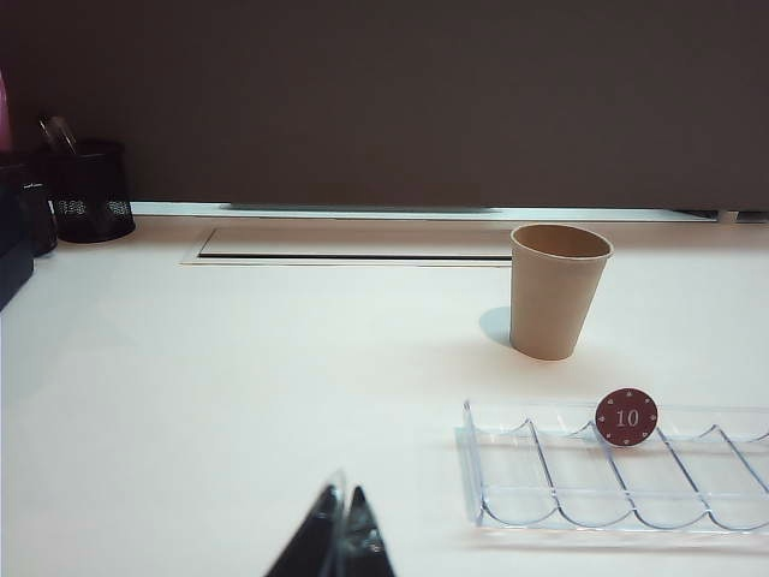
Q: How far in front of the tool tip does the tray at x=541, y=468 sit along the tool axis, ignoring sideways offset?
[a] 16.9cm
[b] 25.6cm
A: a
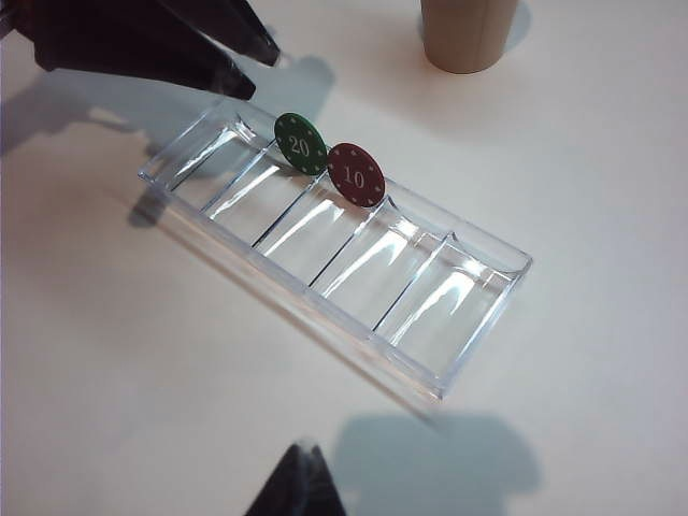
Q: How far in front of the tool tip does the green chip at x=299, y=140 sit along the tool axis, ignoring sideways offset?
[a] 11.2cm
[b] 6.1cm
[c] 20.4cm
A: c
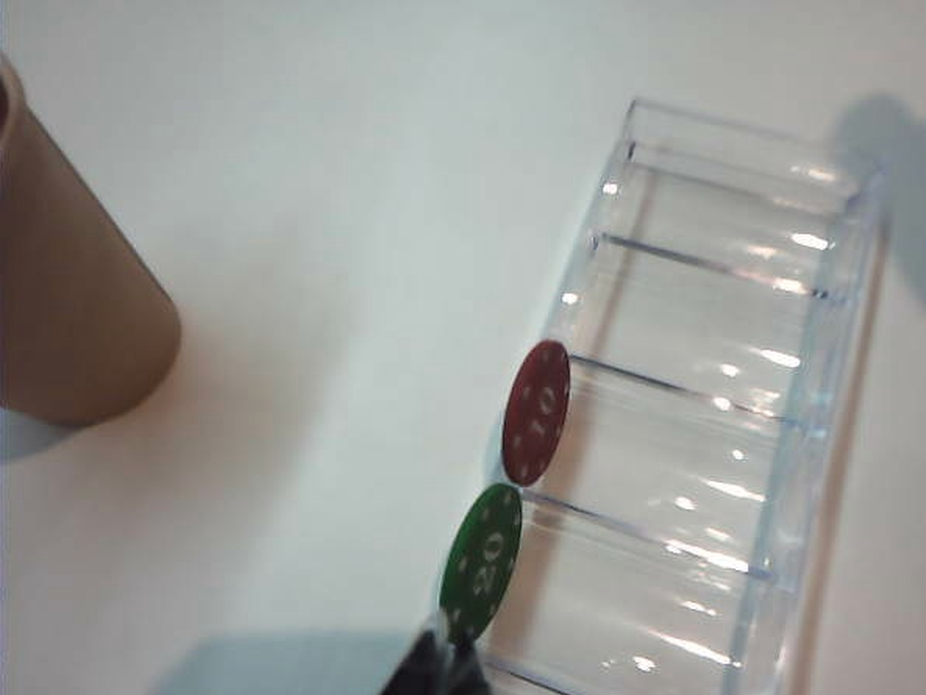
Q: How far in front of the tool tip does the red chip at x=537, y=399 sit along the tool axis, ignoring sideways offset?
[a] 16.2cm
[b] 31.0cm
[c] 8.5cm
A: c
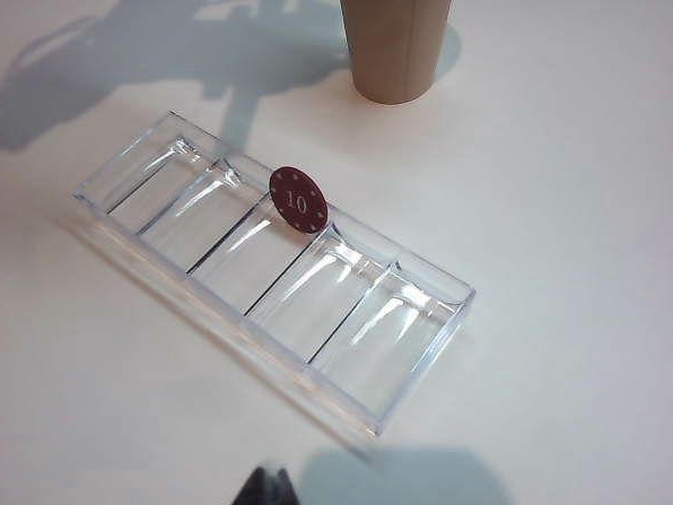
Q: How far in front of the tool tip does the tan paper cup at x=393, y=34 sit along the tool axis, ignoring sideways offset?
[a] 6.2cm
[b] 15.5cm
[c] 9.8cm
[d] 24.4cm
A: d
